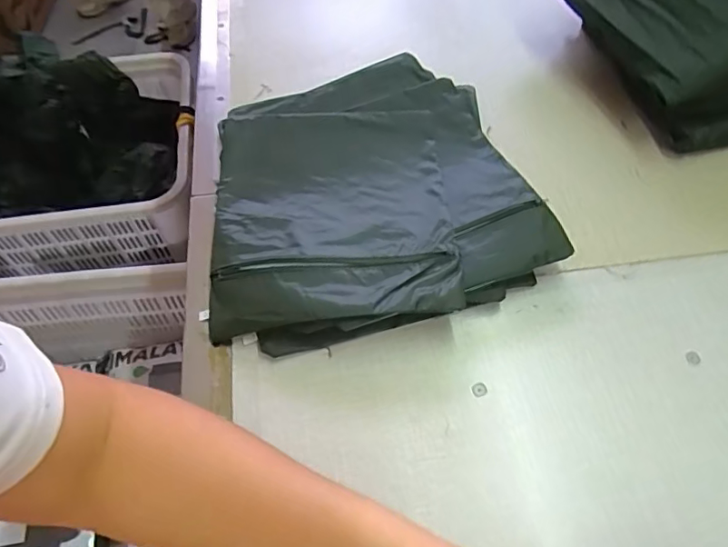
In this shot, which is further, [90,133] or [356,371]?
[90,133]

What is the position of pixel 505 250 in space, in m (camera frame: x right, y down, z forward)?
(0.151, -0.025, 0.566)

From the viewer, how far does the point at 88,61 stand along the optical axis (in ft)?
4.66

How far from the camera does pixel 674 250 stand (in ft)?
1.99

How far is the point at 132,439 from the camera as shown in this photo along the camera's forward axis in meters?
0.28

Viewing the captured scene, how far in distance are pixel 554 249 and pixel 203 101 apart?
20.25 inches

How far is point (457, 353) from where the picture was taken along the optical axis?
1.752ft

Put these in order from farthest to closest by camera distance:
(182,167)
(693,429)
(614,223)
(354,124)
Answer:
(182,167) > (354,124) > (614,223) > (693,429)

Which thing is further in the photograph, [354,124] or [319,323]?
[354,124]

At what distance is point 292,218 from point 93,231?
842mm

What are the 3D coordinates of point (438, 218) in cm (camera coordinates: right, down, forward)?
(8.4, -6.2, 59.5)

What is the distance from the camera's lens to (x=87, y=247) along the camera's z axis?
1.27 m

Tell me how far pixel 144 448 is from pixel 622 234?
55.8 cm

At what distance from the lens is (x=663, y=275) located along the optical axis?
0.58 metres

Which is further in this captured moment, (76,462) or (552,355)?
(552,355)

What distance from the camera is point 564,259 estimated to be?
1.884ft

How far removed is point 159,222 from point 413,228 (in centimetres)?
84.4

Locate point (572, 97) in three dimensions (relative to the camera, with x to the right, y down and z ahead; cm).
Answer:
(28.8, -24.3, 73.3)

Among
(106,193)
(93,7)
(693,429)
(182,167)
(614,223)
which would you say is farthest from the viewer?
(93,7)

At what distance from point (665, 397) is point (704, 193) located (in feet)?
0.94

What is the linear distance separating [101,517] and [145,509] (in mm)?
27

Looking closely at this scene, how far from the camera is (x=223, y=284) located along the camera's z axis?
0.55 m

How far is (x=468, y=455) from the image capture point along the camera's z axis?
480 millimetres
